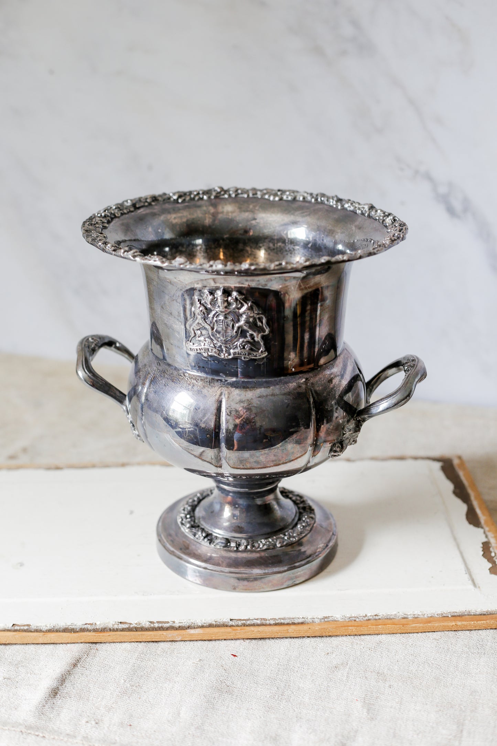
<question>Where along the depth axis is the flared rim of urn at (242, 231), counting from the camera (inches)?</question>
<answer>32.1 in.</answer>
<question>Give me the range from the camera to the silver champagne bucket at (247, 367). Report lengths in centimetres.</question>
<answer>Around 73.9 cm.</answer>
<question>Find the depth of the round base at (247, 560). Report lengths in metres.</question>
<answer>It's roughly 0.805 m from the lens.</answer>
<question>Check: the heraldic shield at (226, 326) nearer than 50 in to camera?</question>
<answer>Yes.</answer>
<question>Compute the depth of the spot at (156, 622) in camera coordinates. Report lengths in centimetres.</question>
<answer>The camera is 76.9 cm from the spot at (156, 622).</answer>
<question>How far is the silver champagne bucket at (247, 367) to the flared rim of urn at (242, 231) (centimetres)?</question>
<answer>roughly 12.0 cm</answer>
